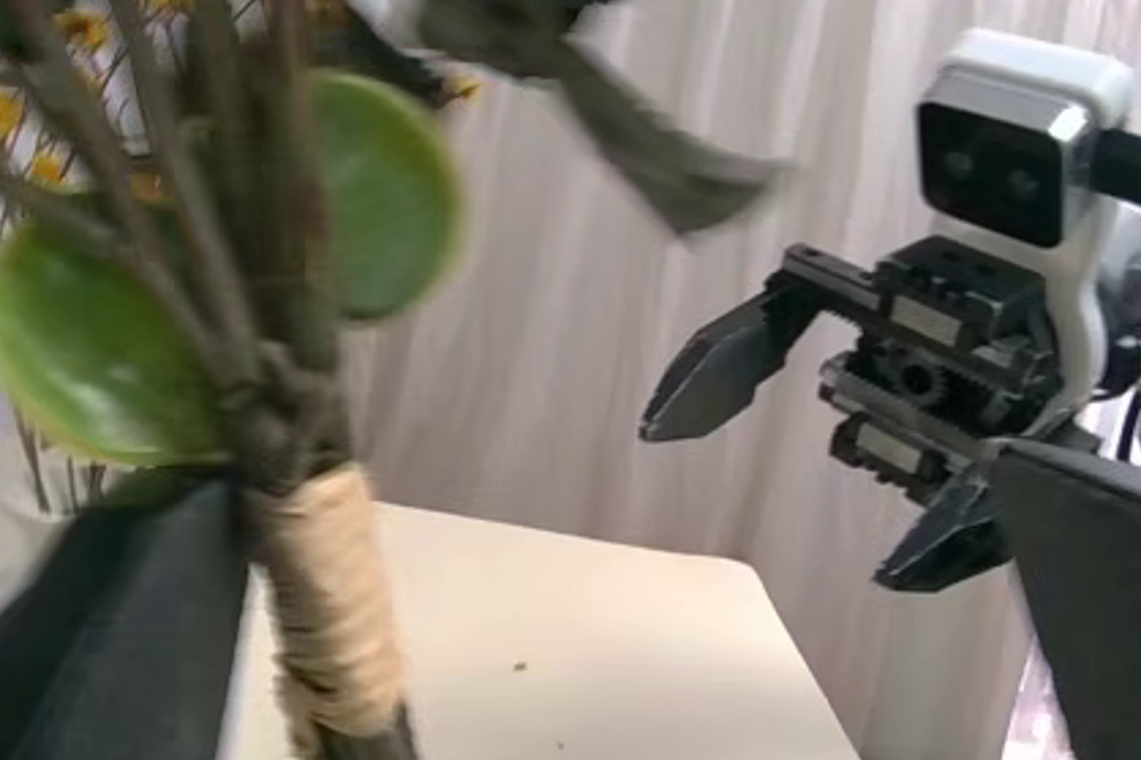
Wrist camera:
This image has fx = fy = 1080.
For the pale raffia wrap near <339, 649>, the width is 1 cm.
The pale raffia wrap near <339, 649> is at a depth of 11 cm.
